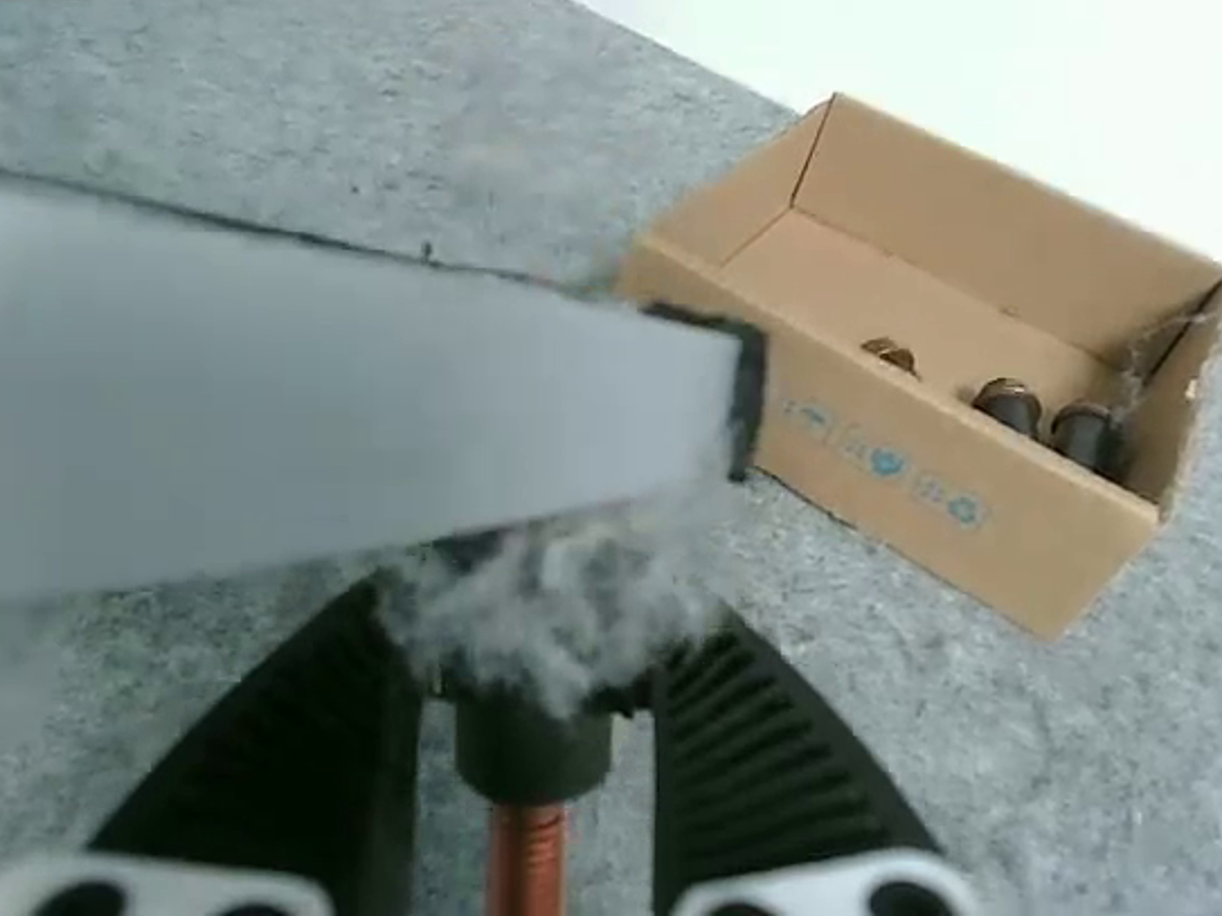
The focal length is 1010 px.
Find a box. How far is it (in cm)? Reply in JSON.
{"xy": [903, 478], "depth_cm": 26.7}
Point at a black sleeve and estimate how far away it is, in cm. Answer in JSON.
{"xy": [523, 739], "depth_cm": 11.0}
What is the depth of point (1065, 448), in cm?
30.6
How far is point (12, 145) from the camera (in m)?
0.345
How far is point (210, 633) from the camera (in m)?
0.222
